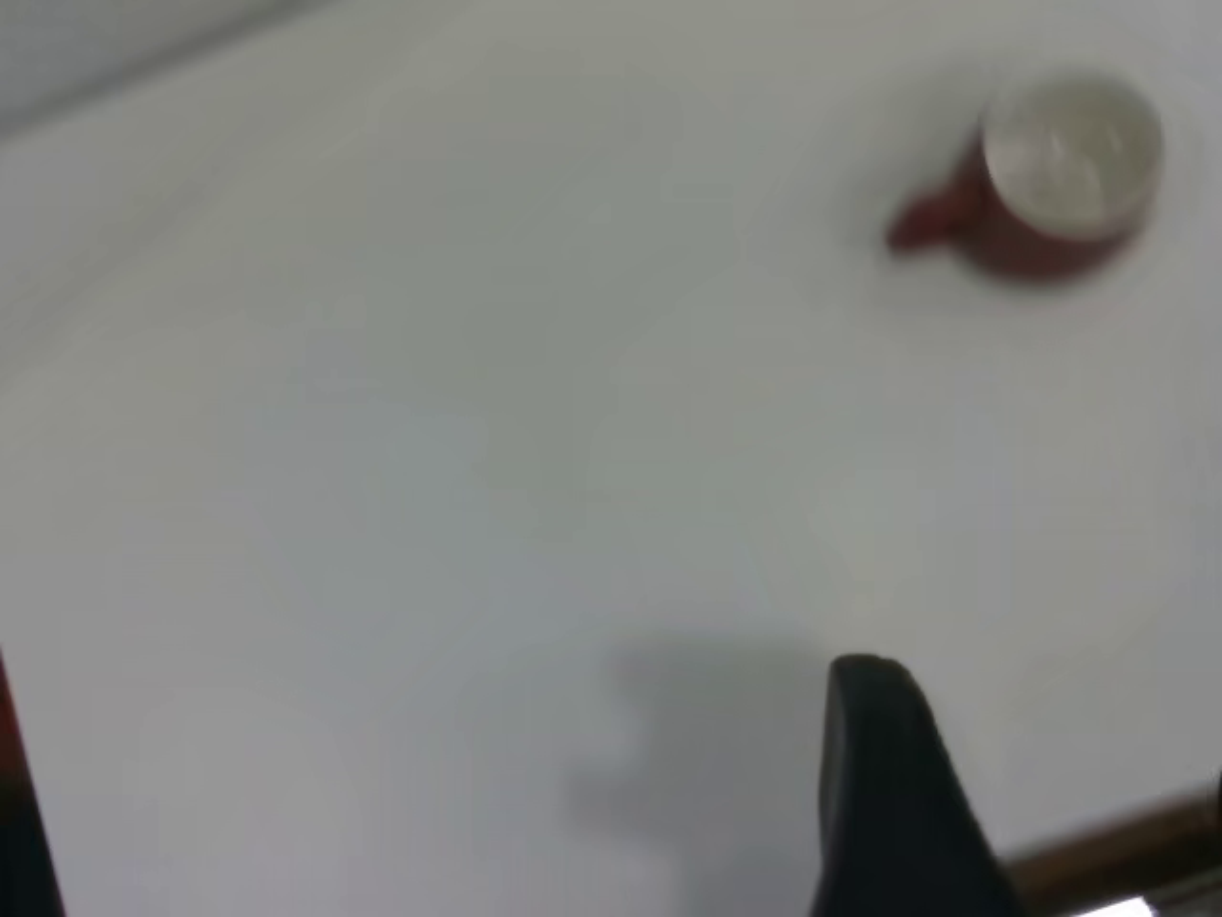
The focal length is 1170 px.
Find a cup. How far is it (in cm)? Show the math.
Position in the image: (1051, 190)
Edge pixels: (976, 138), (1115, 251)
Span in pixels = sqrt((1115 - 976)^2 + (251 - 138)^2) = 179 px
Actual span ≈ 9.0 cm
Depth = focal length * actual span / span in pixels = 1170 * 9.0 / 179 = 58.8 cm
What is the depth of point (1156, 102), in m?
0.602
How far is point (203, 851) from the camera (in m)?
0.612
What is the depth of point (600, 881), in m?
0.584
